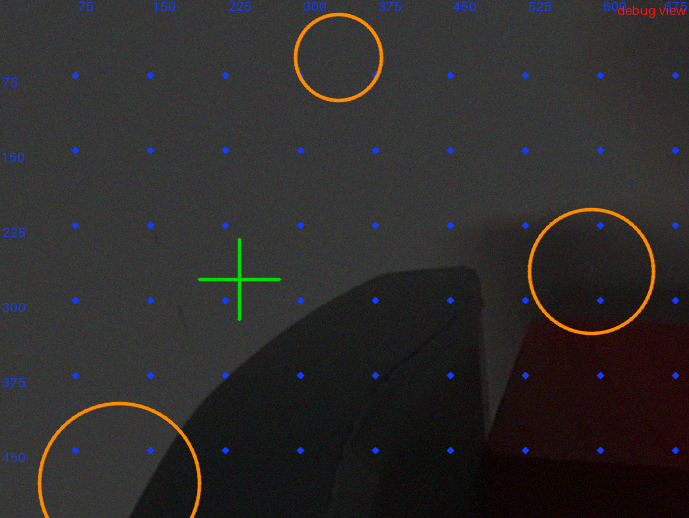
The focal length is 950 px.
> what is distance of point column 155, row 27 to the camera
18.4 centimeters
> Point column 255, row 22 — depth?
17.8 centimeters
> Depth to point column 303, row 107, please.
18.1 centimeters
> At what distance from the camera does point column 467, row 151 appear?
17.4 centimeters
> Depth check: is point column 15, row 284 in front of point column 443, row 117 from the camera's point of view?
No
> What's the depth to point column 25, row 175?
20.7 centimeters
